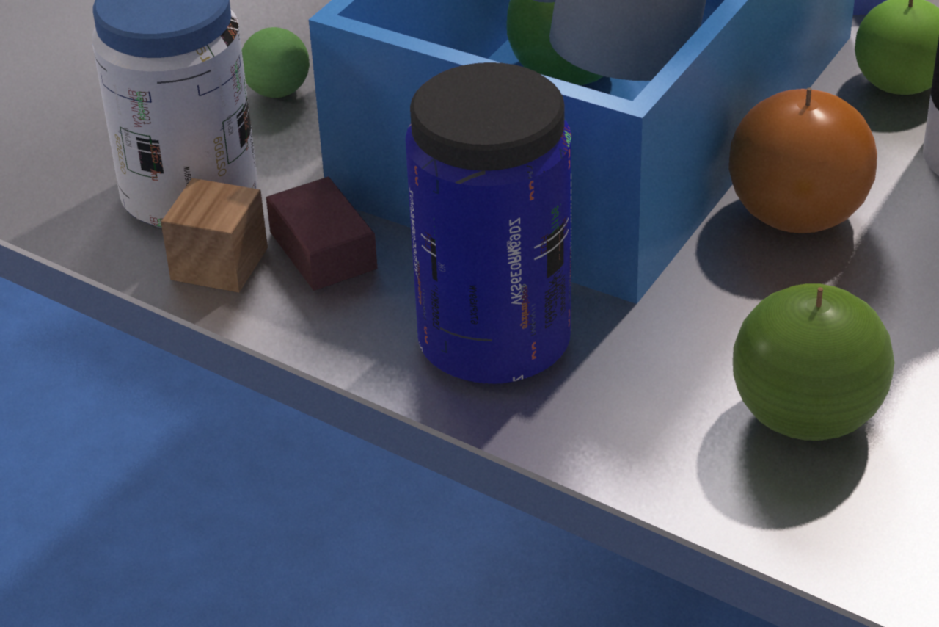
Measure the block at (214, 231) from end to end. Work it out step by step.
Actual span ~ 5.7 cm
Endpoints: (205, 286), (222, 184)
Span in pixels = sqrt((222 - 205)**2 + (286 - 184)**2) = 103 px
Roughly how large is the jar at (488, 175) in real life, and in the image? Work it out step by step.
Actual span ~ 16.2 cm
Endpoints: (488, 62), (488, 383)
Span in pixels = 383 - 62 = 321 px
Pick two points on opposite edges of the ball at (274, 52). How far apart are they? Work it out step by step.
Actual span ~ 4.2 cm
Endpoints: (271, 27), (280, 97)
Span in pixels = sqrt((280 - 271)**2 + (97 - 27)**2) = 71 px
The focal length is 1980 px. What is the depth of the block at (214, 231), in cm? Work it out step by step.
Depth = focal length * actual span / span in pixels = 1980 * 5.7 / 103 = 109.6 cm
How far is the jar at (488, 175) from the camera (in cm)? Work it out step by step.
Depth = focal length * actual span / span in pixels = 1980 * 16.2 / 321 = 99.9 cm
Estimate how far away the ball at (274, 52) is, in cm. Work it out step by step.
Depth = focal length * actual span / span in pixels = 1980 * 4.2 / 71 = 117.1 cm
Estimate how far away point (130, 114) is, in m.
1.072
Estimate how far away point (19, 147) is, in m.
1.193
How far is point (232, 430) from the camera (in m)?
2.182
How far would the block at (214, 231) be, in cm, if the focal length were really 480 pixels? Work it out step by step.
Depth = focal length * actual span / span in pixels = 480 * 5.7 / 103 = 26.6 cm
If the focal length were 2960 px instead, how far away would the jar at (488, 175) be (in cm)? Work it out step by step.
Depth = focal length * actual span / span in pixels = 2960 * 16.2 / 321 = 149.4 cm
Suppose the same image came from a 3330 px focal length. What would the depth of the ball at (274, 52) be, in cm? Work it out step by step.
Depth = focal length * actual span / span in pixels = 3330 * 4.2 / 71 = 197.0 cm
